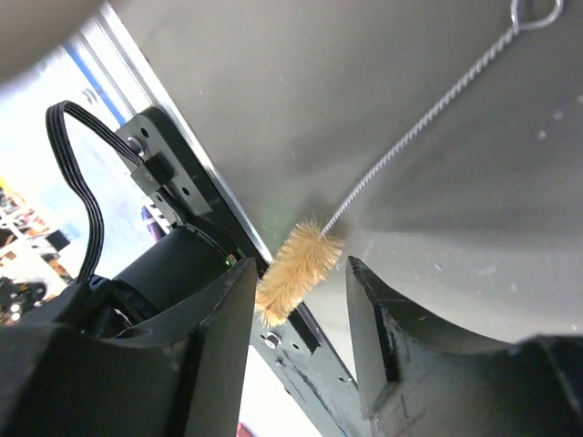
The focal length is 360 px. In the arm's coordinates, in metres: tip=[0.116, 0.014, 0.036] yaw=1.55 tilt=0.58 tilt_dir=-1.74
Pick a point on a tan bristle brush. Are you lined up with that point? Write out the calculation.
Tan bristle brush: pixel (311, 252)
Going straight down, the gripper lands at: (335, 220)
Error right in the image ≈ -0.006 m
Error up in the image ≈ -0.016 m
Image right, in the arm's axes = (cos(yaw), sin(yaw)) = (cos(1.55), sin(1.55)) = (0.021, 1.000)
Image up, in the arm's axes = (-sin(yaw), cos(yaw)) = (-1.000, 0.021)
Move = error right × image right + error up × image up = -0.006 × (0.021, 1.000) + (-0.016) × (-1.000, 0.021) = (0.016, -0.006) m
New position = tip + move = (0.116, 0.014) + (0.016, -0.006) = (0.132, 0.008) m
Distance to move = √(0.016² + (-0.006)²) = 0.017 m
Lined up (within 0.02 m)? 0.017 < 0.02, so yes
